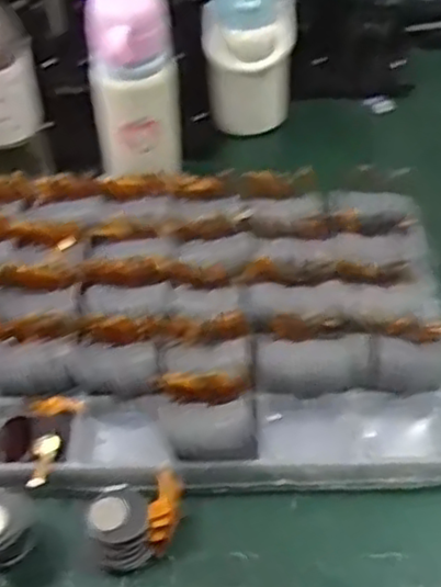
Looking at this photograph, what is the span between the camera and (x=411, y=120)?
937 mm

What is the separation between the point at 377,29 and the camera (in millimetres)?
920

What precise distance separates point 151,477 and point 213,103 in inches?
18.24

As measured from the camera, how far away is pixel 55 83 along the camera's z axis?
829mm

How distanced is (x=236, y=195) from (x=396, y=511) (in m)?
0.34

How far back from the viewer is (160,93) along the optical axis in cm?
70.8

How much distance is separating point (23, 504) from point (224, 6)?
0.55 meters

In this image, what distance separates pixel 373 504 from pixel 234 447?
0.368 feet

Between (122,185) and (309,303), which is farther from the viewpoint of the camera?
(122,185)

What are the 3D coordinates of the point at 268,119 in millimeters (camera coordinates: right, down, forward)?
(57, -206, 869)

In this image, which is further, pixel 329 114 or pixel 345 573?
pixel 329 114

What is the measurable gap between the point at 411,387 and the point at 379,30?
0.54 metres

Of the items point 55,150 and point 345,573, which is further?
point 55,150

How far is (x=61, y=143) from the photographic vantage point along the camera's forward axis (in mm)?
877

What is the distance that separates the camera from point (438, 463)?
0.53 m

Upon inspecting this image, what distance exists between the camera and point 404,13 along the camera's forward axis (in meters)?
0.91

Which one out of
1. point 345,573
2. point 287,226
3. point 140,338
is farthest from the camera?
point 287,226

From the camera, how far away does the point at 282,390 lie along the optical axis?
572 mm

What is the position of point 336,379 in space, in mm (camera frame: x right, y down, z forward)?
(92, 68, 575)

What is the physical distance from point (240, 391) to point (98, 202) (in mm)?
270

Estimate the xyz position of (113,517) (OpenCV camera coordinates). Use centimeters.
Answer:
(-7.4, 15.6, 50.5)

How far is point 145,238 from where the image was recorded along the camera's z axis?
0.68 metres

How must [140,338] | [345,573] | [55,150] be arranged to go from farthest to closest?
[55,150], [140,338], [345,573]
